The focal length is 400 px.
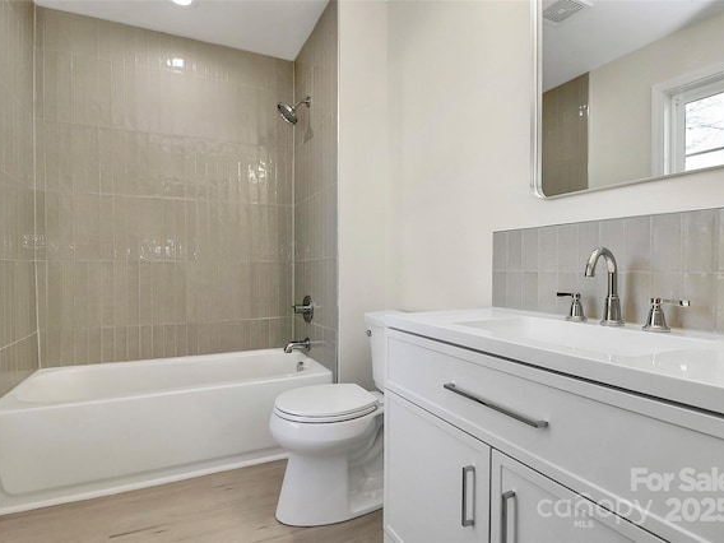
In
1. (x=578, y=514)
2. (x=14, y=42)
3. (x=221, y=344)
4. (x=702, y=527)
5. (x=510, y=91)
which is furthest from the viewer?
(x=221, y=344)

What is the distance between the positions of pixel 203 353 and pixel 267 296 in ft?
1.89

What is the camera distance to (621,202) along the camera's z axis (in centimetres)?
115

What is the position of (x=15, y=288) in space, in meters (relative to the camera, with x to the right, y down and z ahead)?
(-1.74, 0.09, 1.97)

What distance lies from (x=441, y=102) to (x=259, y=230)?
1552 millimetres

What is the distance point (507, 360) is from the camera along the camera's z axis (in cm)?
83

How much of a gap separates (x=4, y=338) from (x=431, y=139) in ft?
7.29

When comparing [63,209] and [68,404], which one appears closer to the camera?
[68,404]

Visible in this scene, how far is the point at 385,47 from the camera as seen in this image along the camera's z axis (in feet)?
7.66

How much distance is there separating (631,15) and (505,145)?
0.51 metres

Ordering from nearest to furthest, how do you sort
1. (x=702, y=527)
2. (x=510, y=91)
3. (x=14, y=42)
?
(x=702, y=527), (x=510, y=91), (x=14, y=42)

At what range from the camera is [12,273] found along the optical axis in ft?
6.31

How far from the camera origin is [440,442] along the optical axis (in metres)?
1.03

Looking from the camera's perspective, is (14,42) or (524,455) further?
(14,42)

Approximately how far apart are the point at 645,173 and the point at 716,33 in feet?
1.11

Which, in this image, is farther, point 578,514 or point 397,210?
point 397,210

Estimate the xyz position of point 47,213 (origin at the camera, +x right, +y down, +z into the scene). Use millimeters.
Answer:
(-1840, -339, 2295)

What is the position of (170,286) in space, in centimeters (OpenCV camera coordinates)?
(-126, 10, 259)

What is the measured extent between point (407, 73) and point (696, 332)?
1769 mm

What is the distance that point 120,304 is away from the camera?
2466 mm

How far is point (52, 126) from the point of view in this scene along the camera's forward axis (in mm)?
2306

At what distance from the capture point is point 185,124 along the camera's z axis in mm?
2612

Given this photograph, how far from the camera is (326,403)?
5.50 ft
